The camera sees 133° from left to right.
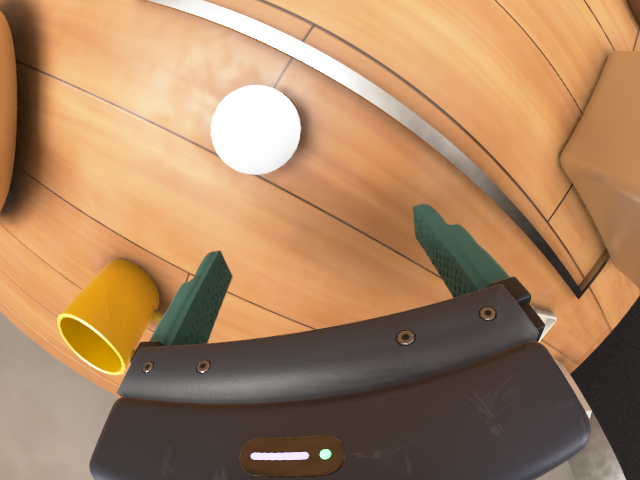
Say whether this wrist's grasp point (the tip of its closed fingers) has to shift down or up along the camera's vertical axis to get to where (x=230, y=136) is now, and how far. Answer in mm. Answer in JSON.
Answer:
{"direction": "up", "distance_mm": 70}

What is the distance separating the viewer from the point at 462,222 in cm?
22.7

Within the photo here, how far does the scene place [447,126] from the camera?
0.613 feet

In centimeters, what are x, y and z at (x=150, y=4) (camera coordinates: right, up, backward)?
(-13.3, 18.4, -12.9)

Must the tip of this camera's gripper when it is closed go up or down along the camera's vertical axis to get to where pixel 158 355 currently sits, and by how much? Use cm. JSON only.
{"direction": "down", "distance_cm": 3.2}

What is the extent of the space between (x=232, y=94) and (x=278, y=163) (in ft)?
0.183

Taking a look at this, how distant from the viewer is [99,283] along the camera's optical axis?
19.4 cm

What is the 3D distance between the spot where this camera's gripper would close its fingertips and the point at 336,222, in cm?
7.5

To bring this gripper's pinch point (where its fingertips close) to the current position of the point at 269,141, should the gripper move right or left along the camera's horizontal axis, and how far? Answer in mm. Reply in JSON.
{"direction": "left", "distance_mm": 31}

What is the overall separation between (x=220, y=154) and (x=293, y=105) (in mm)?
58

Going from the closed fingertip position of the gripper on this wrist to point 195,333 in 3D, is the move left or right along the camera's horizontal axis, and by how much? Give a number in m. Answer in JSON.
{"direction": "left", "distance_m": 0.053}

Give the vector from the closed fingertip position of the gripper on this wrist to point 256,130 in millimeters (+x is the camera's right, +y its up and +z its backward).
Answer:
(-39, 73, -12)

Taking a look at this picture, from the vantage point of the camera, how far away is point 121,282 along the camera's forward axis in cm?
20.9

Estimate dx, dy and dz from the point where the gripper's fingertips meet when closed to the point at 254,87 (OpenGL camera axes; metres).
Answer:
(-0.039, 0.098, 0.002)

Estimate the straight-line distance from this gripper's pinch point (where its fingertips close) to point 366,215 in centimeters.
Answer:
8.3

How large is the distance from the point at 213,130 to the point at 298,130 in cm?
5.7

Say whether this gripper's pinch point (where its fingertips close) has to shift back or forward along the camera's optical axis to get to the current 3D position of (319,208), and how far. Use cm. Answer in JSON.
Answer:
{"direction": "forward", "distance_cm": 6.6}

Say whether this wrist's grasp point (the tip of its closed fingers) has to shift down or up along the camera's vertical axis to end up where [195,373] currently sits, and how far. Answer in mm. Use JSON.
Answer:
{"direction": "down", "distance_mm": 32}

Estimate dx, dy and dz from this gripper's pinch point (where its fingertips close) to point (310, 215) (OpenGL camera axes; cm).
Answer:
(-0.6, 2.2, -6.8)

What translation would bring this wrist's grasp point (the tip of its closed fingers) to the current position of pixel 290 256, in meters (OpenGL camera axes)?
(-0.024, -0.012, -0.086)
